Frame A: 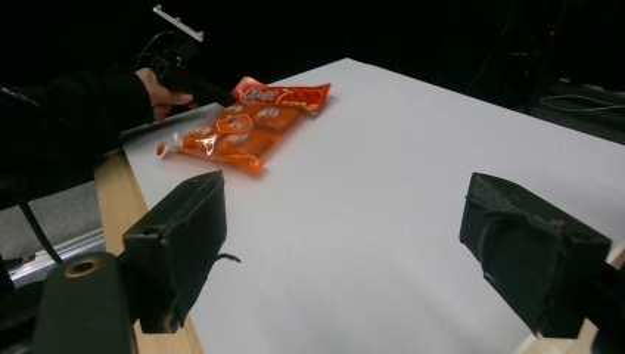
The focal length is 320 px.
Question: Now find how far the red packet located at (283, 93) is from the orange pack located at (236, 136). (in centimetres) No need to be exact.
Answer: 14 centimetres

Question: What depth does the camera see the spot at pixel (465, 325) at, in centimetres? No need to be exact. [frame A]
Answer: 23 centimetres

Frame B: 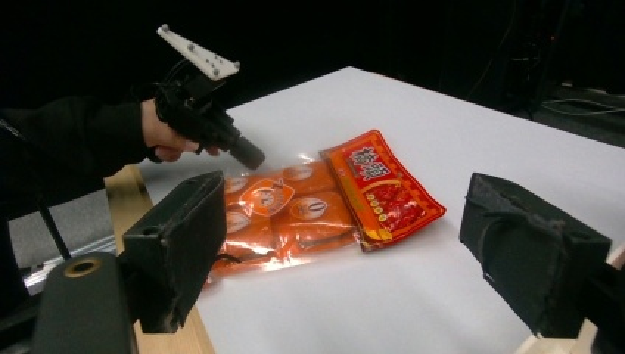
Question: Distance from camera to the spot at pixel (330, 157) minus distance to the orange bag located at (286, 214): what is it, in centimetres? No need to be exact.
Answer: 6 centimetres

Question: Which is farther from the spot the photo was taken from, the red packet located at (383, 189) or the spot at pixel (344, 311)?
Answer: The red packet located at (383, 189)

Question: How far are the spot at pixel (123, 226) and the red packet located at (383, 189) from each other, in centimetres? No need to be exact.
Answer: 32 centimetres

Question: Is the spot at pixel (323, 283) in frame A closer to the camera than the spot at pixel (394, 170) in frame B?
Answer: Yes

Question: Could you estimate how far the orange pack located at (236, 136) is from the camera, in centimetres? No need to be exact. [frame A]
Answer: 45 centimetres

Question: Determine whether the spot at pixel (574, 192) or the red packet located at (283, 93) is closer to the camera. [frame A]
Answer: The spot at pixel (574, 192)

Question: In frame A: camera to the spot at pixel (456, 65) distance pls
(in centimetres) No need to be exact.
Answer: 150 centimetres

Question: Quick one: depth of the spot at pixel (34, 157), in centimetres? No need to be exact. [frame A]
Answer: 41 centimetres

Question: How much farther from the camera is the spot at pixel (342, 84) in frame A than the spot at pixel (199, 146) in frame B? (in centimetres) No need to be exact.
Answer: 23 centimetres

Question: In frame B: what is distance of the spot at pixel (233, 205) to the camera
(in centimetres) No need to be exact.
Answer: 37 centimetres

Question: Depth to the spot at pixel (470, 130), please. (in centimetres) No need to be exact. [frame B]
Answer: 46 centimetres

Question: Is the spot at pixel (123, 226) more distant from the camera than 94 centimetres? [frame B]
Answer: No

